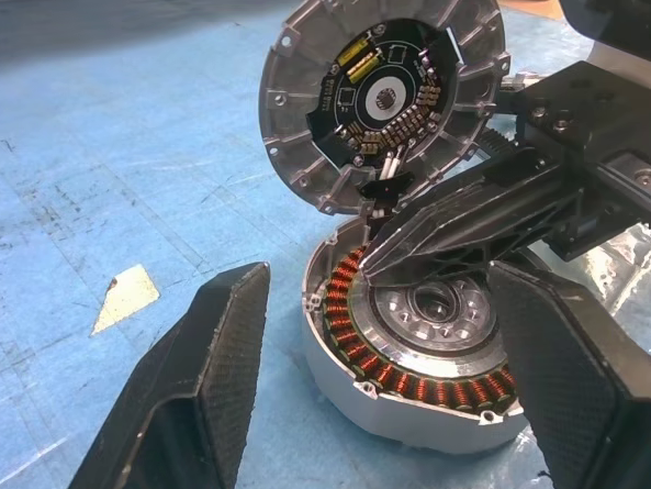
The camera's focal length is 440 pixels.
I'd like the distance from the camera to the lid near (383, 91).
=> Roughly 14.6 cm from the viewpoint.
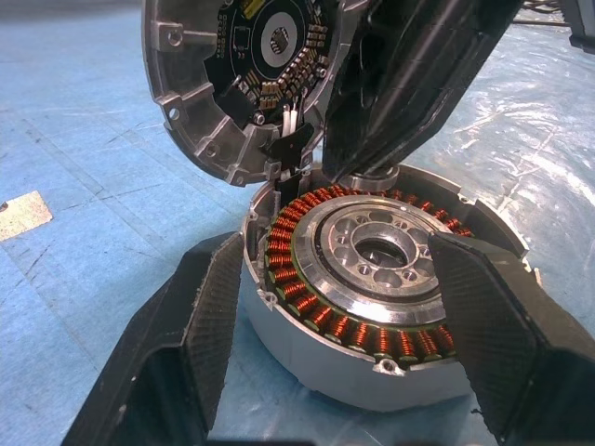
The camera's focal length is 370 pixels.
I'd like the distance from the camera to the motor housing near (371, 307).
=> Roughly 10.4 cm from the viewpoint.
